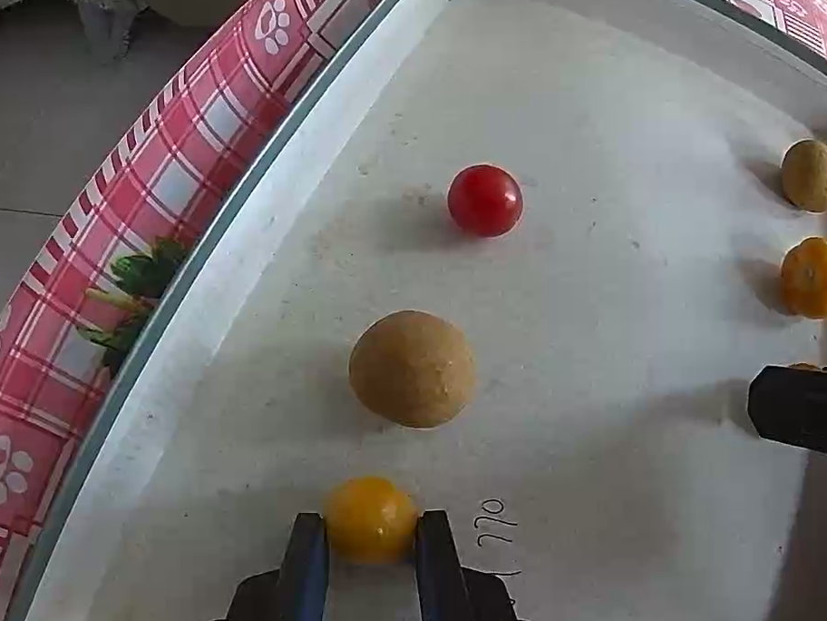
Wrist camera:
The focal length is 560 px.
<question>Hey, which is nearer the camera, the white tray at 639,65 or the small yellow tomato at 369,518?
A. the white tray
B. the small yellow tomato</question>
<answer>B.</answer>
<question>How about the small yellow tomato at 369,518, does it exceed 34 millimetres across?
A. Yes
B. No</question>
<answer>B.</answer>
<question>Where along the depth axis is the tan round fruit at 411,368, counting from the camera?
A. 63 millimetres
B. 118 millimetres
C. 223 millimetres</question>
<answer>B.</answer>
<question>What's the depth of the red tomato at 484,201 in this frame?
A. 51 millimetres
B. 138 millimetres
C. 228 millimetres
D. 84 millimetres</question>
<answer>B.</answer>
